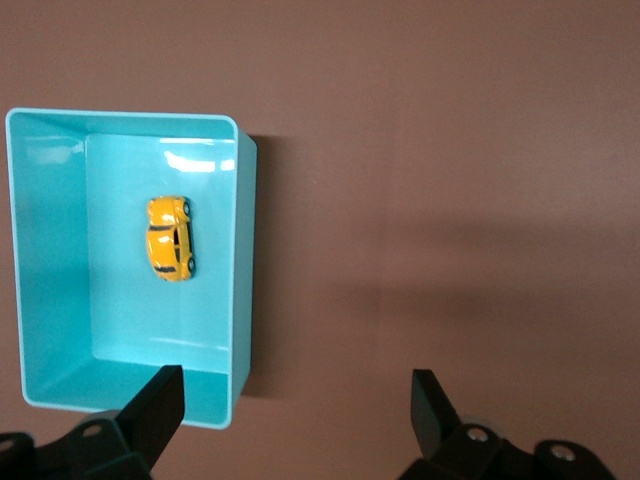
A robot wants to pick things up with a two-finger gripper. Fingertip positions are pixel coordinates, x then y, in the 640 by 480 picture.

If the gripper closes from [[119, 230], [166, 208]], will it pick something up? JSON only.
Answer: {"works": false, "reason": "finger_hits_object"}

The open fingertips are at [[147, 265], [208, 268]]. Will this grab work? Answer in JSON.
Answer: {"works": true}

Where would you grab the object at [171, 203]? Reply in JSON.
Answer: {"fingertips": [[143, 244], [204, 231]]}

